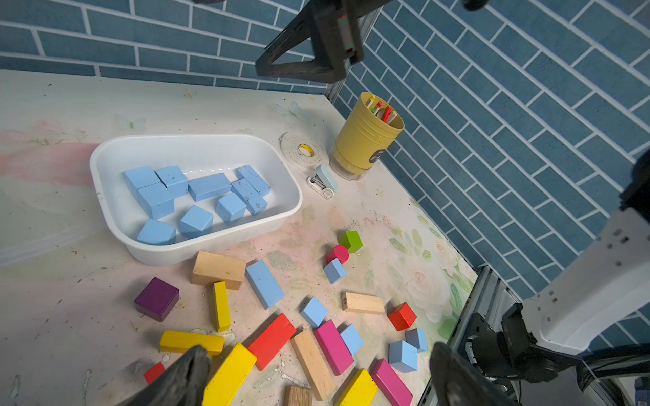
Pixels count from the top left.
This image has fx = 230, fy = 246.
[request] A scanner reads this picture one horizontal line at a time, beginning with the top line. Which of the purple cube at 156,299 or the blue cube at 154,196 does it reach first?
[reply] The blue cube.
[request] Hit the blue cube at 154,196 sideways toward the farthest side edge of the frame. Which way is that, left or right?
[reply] Right.
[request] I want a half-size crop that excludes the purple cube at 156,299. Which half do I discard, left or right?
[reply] Left.
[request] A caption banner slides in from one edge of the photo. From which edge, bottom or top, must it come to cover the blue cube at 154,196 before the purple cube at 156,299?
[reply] Top.
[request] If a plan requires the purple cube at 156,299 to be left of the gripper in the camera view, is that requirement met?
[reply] Yes.
